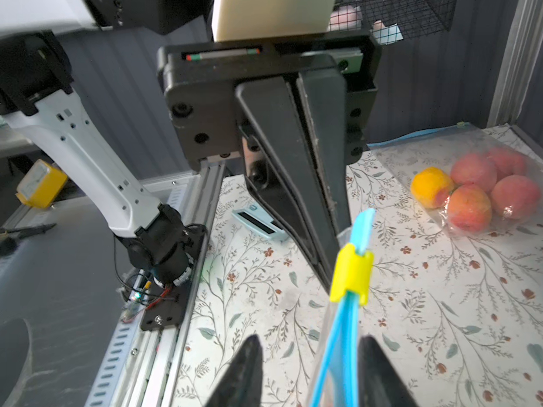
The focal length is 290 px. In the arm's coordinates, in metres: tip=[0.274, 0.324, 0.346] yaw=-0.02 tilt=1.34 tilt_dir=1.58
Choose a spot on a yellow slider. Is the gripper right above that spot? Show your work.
Yellow slider: at (351, 271)
Where the gripper would land: below the picture
Offset right in the picture ≈ 0.015 m
Offset up in the picture ≈ 0.012 m
Picture right, in the arm's axes = (cos(yaw), sin(yaw)) = (cos(-0.02), sin(-0.02)) = (1.000, -0.020)
Picture up, in the arm's axes = (-sin(yaw), cos(yaw)) = (0.020, 1.000)
Move = offset right · picture right + offset up · picture up = 0.015 · (1.000, -0.020) + 0.012 · (0.020, 1.000) = (0.015, 0.012) m
New position = tip + move = (0.274, 0.324) + (0.015, 0.012) = (0.289, 0.336) m
Length of the move = √(0.015² + 0.012²) = 0.019 m
Lined up (within 0.02 m)? 0.019 < 0.02, so yes
